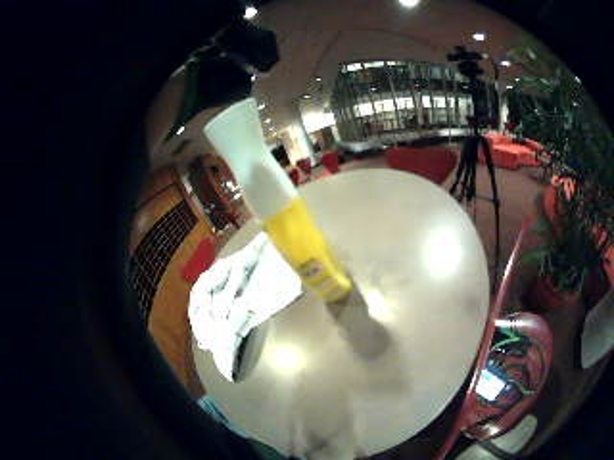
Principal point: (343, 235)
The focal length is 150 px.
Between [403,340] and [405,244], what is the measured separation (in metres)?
0.151

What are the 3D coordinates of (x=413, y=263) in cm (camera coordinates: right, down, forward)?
(10.7, 4.4, 20.8)

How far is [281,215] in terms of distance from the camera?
13.9 centimetres

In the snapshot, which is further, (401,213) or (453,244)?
(401,213)

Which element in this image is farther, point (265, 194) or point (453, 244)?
point (453, 244)

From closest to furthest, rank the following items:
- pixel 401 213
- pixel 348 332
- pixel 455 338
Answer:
pixel 455 338
pixel 348 332
pixel 401 213

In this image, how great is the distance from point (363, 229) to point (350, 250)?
5.9cm

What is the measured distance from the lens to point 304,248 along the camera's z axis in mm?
157

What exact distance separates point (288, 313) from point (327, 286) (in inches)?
4.24

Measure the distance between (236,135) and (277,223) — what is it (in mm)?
99

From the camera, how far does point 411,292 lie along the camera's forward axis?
0.180 m

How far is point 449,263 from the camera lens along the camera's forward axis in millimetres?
181

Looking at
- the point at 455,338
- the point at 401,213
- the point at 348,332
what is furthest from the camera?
the point at 401,213

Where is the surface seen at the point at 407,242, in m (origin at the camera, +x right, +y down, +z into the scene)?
(0.111, 0.013, 0.239)

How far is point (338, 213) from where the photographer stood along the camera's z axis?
0.391 m

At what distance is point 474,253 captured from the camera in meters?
0.170

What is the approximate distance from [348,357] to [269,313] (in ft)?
0.555

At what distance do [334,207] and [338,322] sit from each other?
315mm

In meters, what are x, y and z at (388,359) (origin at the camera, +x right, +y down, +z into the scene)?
(0.053, 0.146, 0.130)

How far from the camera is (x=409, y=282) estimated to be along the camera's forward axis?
0.624 feet

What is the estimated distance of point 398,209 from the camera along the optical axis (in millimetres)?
311

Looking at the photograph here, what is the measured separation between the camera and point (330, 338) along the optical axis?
17.3 centimetres

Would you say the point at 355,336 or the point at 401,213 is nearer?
the point at 355,336
